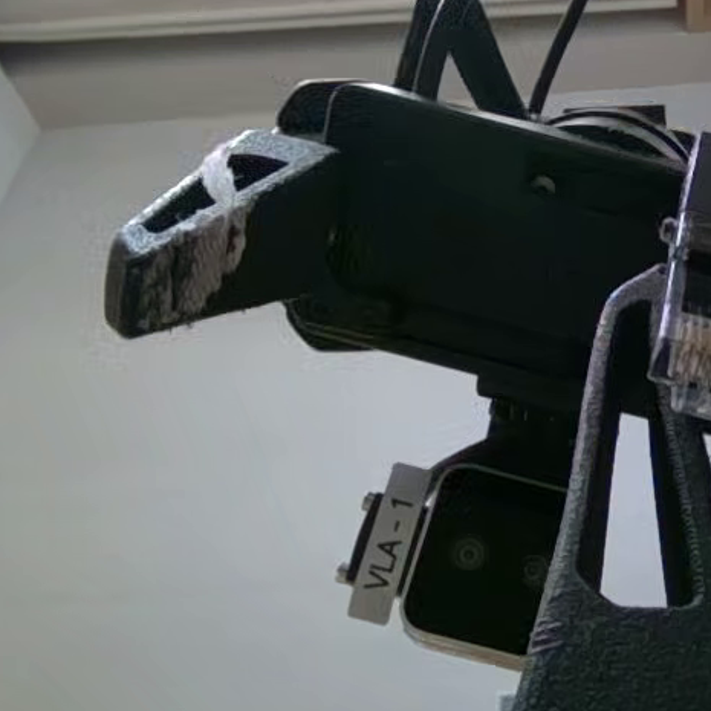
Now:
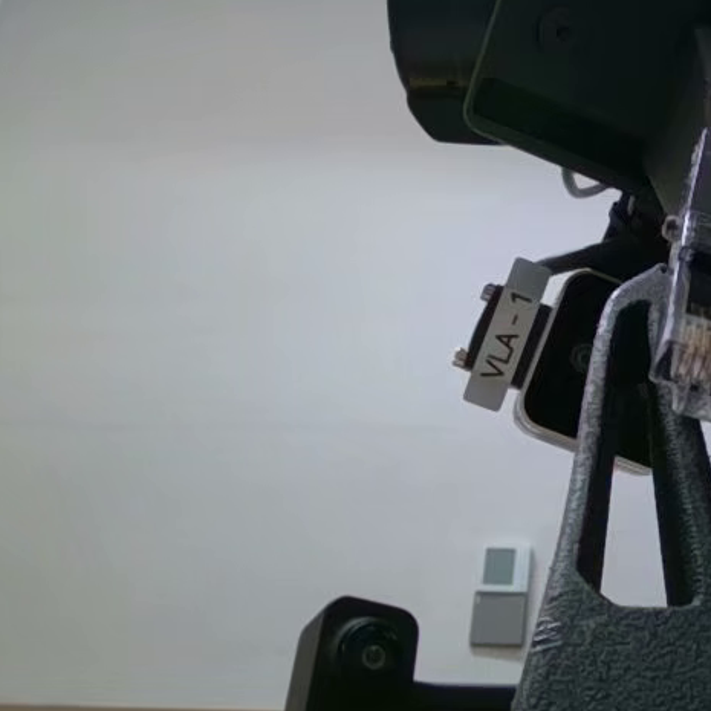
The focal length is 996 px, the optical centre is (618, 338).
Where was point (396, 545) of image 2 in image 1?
[409, 700]
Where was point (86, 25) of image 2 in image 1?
[89, 205]
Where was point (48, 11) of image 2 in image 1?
[52, 195]
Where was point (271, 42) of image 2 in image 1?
hidden
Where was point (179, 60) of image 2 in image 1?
hidden
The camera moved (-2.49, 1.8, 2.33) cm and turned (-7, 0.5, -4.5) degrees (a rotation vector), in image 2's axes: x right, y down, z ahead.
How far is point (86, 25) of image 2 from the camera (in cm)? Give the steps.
Same point in image 1: (89, 205)
Lens distortion: small
Without the rotation = (89, 205) rotated by (7, -0.5, 4.5) degrees = (81, 34)
Parallax in y = 34 − 25 = 9 px, too small to triangulate
Estimated depth ≈ 233.6 cm
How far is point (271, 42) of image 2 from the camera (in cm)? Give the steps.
Same point in image 1: hidden, so can't triangulate
Estimated depth ≈ 230.4 cm
